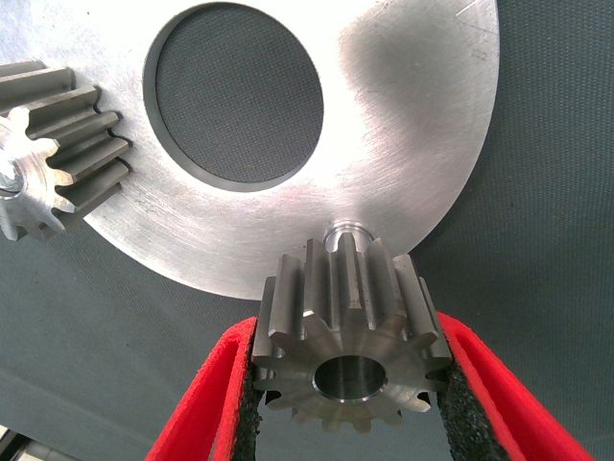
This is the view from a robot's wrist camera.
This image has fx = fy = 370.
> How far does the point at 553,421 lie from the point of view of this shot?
2.4 inches
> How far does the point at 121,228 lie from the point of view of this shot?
4.8 inches
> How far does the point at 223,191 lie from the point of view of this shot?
4.4 inches
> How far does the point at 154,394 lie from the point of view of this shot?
7.1 inches
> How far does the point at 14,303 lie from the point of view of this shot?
6.2 inches
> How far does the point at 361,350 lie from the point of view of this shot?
3.0 inches
